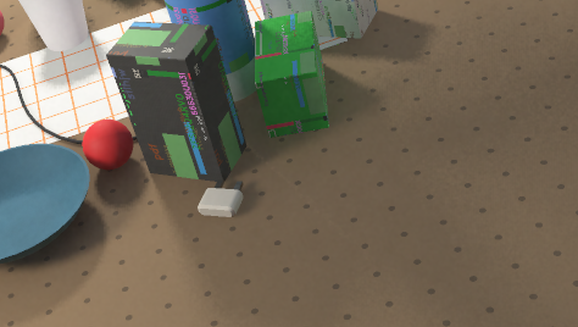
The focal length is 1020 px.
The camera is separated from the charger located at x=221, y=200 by 40.9 inches.
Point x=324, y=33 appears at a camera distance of 49.4 inches.
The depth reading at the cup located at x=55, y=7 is 51.6 inches.
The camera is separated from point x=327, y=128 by 44.1 inches.
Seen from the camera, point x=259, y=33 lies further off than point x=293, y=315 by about 9.0 inches.
